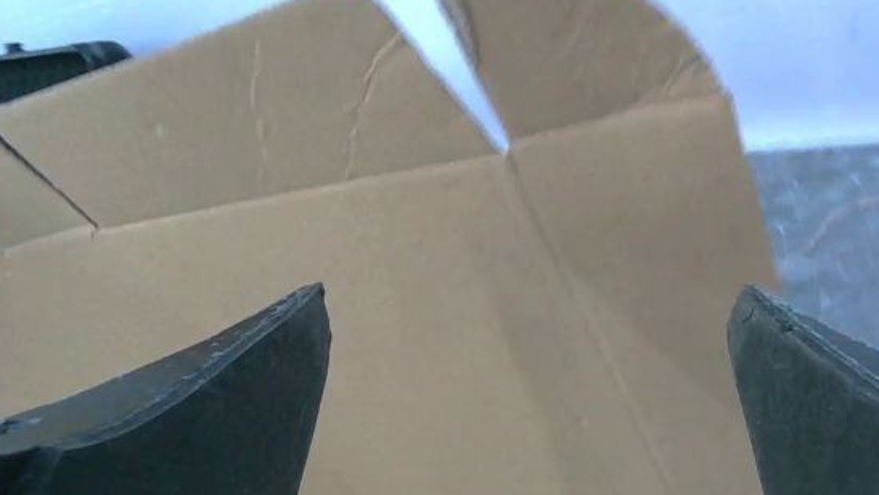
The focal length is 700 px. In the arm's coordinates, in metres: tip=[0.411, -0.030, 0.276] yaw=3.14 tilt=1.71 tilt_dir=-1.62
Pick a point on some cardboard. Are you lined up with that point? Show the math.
Cardboard: at (265, 161)
Going straight down, the gripper lands: below the picture
Gap right in the picture ≈ -0.086 m
Gap up in the picture ≈ 0.076 m
Picture right, in the arm's axes = (cos(yaw), sin(yaw)) = (cos(3.14), sin(3.14)) = (-1.000, 0.002)
Picture up, in the arm's axes = (-sin(yaw), cos(yaw)) = (-0.002, -1.000)
Move = gap right × picture right + gap up × picture up = -0.086 × (-1.000, 0.002) + 0.076 × (-0.002, -1.000) = (0.086, -0.076) m
Target = tip + move = (0.411, -0.030) + (0.086, -0.076) = (0.497, -0.106) m
Length of the move = √(0.086² + (-0.076)²) = 0.115 m
Lined up (within 0.02 m)? 0.115 ≥ 0.02, so no
